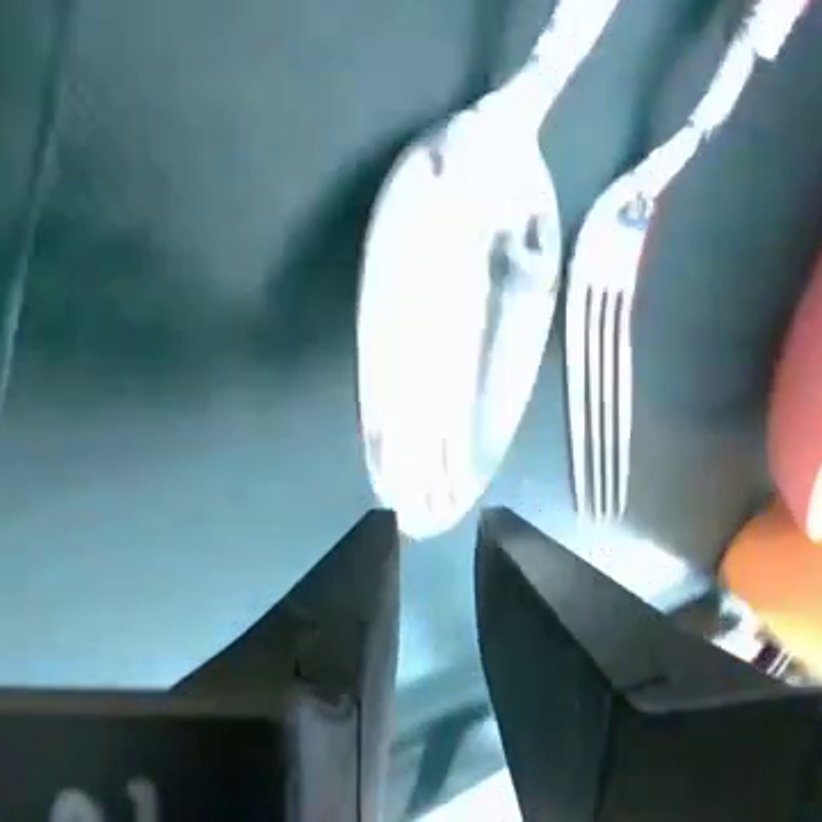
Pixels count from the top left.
(1) how to center the jaws on the spoon at (450, 229)? left or right, up or down, how much
(A) right by 0.1 in, then down by 1.7 in
(B) right by 0.1 in, then up by 1.7 in
Solution: B
(2) In gripper-forward terms, how far away is the spoon at (450, 229) from the tips?
(A) 0.9 in
(B) 2.0 in
Solution: A
